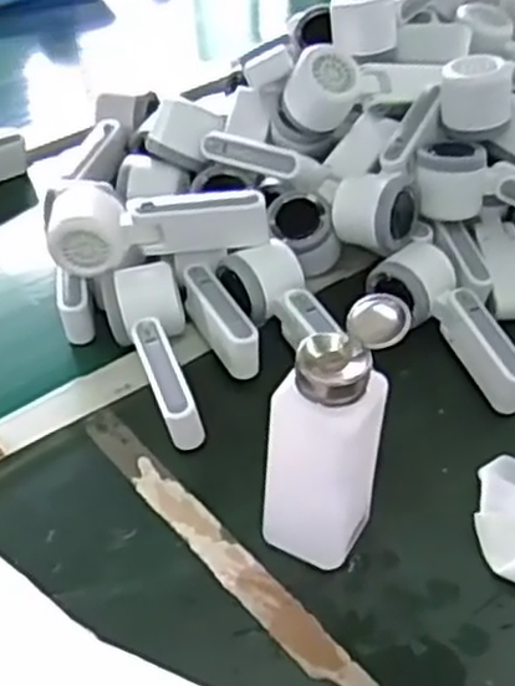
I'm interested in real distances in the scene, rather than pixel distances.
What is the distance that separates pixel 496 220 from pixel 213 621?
1.457 feet

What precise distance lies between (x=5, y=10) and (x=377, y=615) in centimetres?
98.9

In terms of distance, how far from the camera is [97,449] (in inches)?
24.06

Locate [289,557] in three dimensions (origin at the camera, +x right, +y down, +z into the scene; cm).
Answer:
(2.1, 14.0, 54.6)

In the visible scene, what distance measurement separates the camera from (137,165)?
0.784 metres

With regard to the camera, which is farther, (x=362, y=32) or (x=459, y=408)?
(x=362, y=32)

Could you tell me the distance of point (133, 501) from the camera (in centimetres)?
58.3

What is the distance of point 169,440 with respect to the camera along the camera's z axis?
61.4 centimetres

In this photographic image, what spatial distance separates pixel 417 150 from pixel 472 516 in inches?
12.59

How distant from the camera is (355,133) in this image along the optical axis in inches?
30.38

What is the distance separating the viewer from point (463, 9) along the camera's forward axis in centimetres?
83.9

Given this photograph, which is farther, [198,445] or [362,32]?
[362,32]

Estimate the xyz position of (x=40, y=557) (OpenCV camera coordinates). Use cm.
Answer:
(-13.9, 13.9, 55.1)

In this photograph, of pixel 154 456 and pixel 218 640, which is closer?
pixel 218 640

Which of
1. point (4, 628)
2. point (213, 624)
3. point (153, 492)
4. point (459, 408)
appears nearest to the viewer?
point (4, 628)

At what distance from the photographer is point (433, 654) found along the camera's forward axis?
49.7 centimetres

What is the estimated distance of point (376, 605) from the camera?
524 mm

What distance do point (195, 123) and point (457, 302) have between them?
28.8cm

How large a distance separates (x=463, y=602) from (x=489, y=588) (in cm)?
2.2

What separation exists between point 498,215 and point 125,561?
44.9 centimetres

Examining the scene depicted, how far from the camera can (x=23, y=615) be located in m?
0.471

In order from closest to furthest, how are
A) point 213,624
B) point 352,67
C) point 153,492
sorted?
point 213,624 → point 153,492 → point 352,67

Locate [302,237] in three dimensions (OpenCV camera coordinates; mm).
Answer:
(39, -87, 720)
